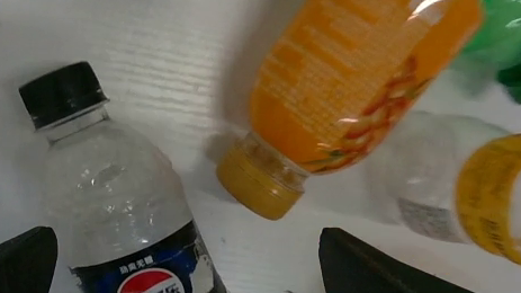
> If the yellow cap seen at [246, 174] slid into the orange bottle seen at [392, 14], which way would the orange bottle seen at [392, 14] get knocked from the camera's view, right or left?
right
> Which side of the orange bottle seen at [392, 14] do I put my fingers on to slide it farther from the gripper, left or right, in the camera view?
left
